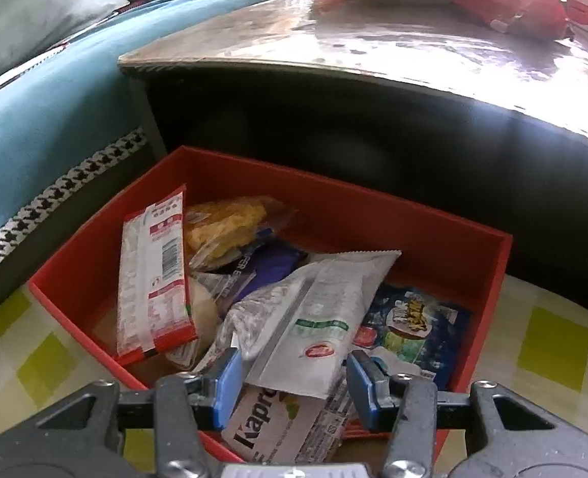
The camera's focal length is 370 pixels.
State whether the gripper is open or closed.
Open
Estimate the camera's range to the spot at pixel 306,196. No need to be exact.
281 millimeters
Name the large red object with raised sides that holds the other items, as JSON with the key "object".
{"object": "open box"}
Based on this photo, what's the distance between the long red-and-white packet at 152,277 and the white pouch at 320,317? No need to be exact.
113 millimeters
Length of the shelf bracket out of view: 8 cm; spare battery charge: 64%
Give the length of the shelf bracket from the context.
8 cm
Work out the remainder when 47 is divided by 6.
5
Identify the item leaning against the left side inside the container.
It is a red-and-white packet with a barcode on it.
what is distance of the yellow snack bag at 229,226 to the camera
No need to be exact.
271 millimeters
